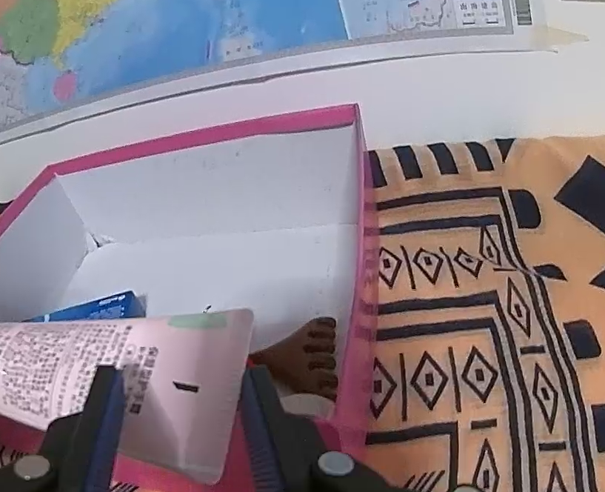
From where this photo was taken, how far away is the surface at x=181, y=175, in centimetres?
about 37.4 cm
How far does the orange patterned cloth at x=528, y=394 lie from the point of view of this shot, in centimetres?
about 23.5 cm
If I'm looking through this camera, how far away is the surface at x=302, y=487, in centimetres?
about 7.5 cm
Give me the depth of the surface at x=401, y=372. Measure in centimetres.
about 27.2 cm
Find the distance between the surface at x=332, y=344 and the camera. Measure in centimetres.
about 28.2 cm
